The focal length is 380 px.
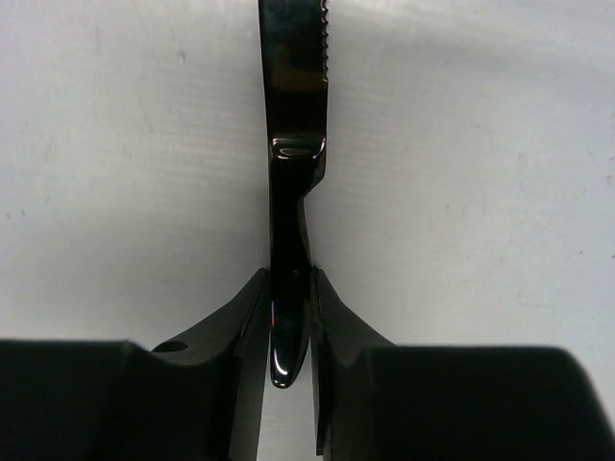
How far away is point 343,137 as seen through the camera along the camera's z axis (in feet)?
0.410

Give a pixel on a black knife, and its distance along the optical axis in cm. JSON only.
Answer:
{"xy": [293, 162], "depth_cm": 12.2}

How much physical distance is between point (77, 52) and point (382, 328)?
0.491ft

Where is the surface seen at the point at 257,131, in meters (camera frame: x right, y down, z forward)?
(-0.017, -0.035, 0.124)

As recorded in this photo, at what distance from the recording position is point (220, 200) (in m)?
0.135

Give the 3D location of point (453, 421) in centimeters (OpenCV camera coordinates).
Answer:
(1.2, 1.5, 3.0)

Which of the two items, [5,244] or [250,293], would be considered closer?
[250,293]

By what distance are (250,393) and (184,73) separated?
9.4 centimetres

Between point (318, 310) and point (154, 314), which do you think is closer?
point (318, 310)

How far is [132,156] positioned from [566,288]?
17.8 cm

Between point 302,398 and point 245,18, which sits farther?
point 302,398

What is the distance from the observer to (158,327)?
0.528ft

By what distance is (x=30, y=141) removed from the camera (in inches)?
4.85

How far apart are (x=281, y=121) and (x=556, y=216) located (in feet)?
0.357

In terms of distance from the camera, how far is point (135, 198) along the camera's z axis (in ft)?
0.438

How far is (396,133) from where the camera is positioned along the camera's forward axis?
0.409 feet

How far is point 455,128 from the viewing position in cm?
12.4

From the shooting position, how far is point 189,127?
123mm
